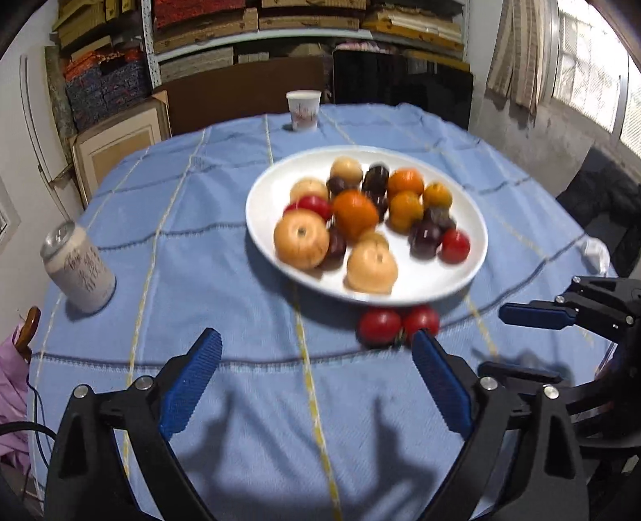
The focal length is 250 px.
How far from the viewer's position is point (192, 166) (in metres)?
0.392

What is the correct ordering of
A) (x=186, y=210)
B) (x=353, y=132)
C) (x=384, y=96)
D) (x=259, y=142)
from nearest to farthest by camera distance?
1. (x=186, y=210)
2. (x=259, y=142)
3. (x=353, y=132)
4. (x=384, y=96)

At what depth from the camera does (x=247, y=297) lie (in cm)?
21.1

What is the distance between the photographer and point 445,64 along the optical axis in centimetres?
104.1

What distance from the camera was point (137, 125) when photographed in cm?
88.2

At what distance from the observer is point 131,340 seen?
0.174 meters

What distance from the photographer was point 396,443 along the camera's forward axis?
5.13 inches

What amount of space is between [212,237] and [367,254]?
17.5 centimetres

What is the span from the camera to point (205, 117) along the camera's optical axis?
1037mm

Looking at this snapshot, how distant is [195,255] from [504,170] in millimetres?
557

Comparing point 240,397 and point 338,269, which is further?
point 338,269

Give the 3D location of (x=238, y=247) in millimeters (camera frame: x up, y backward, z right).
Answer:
(13, -251, -85)

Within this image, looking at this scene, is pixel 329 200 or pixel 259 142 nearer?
pixel 329 200

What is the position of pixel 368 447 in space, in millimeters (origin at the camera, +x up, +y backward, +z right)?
(-122, -130, 32)

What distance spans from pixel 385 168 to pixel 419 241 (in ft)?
0.326

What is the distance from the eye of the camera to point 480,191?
1.129 feet

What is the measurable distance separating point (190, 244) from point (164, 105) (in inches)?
45.79

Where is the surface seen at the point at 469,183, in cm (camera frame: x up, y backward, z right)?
(12.1, -33.5, 23.5)

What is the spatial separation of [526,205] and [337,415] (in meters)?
0.428

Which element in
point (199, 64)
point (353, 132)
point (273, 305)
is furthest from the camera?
point (199, 64)

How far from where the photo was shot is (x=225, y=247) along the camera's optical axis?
251 millimetres

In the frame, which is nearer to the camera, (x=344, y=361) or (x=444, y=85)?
(x=344, y=361)

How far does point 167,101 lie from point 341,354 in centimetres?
136.8
